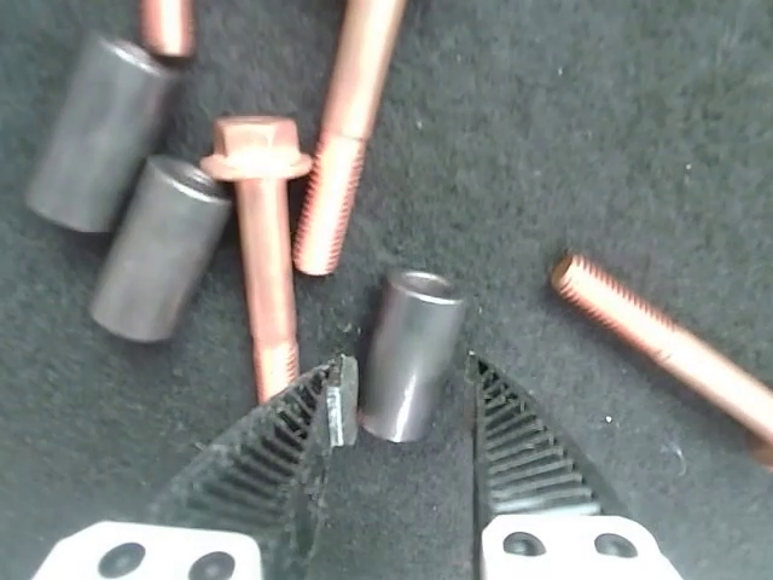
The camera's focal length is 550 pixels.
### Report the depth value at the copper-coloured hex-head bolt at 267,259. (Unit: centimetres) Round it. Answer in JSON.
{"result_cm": 12}

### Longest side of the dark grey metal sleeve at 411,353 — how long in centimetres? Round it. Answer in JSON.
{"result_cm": 4}

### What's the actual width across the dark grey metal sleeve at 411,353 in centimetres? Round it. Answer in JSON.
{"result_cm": 2}

